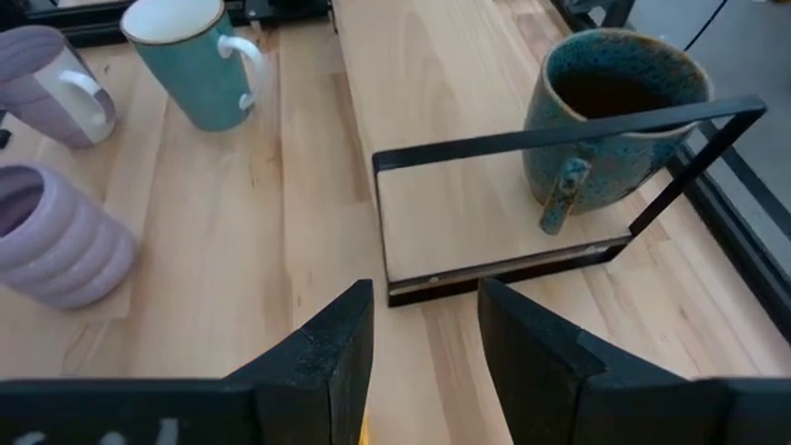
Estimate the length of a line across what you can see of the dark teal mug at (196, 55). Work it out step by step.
True span ≈ 8.7 cm
Edge pixels: (161, 82), (231, 30)
Span in the image = √((231 − 161)² + (82 − 30)²) = 87 px
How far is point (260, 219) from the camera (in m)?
0.39
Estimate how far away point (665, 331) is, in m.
0.32
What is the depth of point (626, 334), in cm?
32.3
